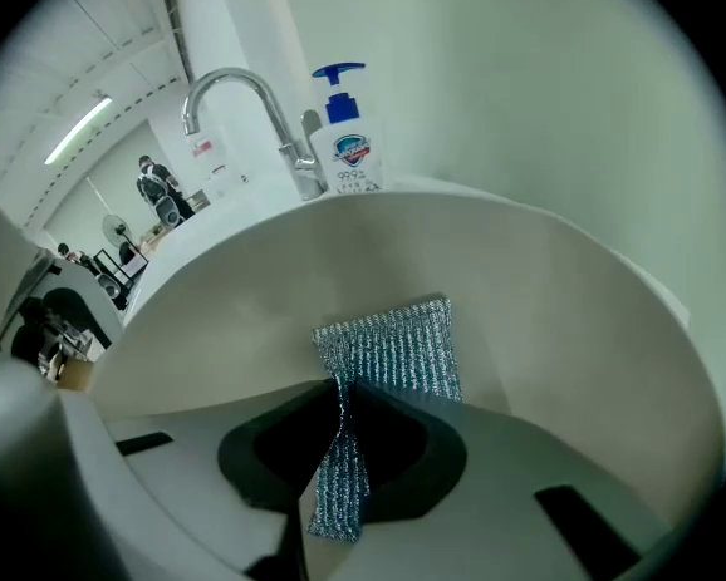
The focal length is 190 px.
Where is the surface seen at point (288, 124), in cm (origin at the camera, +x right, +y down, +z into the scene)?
(-11.7, -27.3, 23.7)

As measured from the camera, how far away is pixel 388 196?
4.31 inches

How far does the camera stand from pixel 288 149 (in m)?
0.261

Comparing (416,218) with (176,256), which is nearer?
(416,218)

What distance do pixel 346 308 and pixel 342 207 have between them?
0.216ft

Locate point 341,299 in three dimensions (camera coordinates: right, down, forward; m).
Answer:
(-0.014, 0.006, 0.123)

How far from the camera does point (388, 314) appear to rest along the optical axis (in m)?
0.128

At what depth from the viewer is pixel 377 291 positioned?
124 mm

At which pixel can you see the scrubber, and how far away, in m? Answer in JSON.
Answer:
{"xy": [387, 348], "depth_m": 0.120}

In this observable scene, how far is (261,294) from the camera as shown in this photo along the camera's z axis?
0.383ft

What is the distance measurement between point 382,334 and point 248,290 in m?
0.095

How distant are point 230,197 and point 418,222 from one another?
75.2cm

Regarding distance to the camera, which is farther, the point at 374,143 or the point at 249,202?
the point at 249,202

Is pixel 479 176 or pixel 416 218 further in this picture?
pixel 479 176

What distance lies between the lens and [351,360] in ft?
0.390

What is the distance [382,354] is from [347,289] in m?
0.048

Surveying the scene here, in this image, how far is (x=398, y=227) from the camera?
114 millimetres

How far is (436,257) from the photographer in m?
0.114
